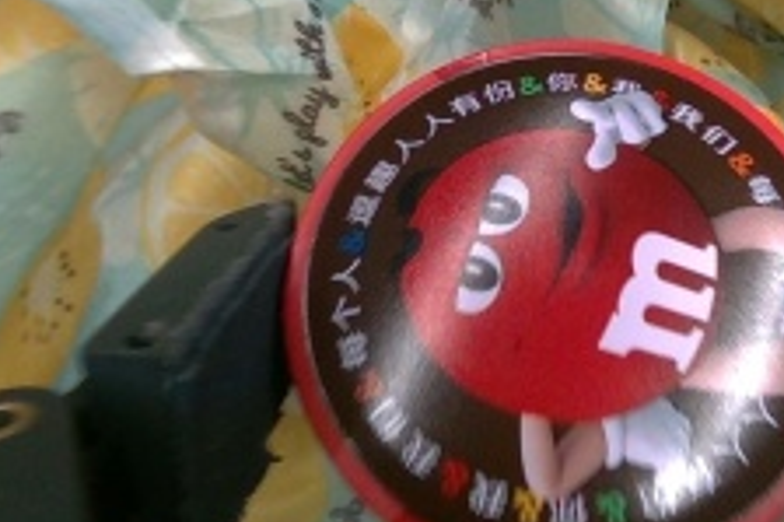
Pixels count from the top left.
The round red candy tin is roughly 56 millimetres across.
Seen from the camera, the round red candy tin lies at a depth of 74 millimetres.
